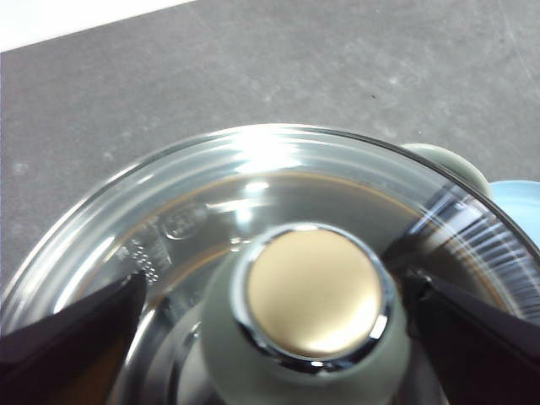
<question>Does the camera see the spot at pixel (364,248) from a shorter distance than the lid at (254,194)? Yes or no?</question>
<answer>yes</answer>
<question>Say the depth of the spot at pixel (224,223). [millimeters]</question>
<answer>212mm</answer>
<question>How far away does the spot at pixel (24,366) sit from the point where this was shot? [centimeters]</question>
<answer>7.6cm</answer>
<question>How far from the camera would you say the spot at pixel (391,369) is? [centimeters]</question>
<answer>11.8cm</answer>
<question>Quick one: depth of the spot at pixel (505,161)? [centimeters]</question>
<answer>39.3cm</answer>
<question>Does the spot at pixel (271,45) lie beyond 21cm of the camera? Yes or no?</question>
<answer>yes</answer>
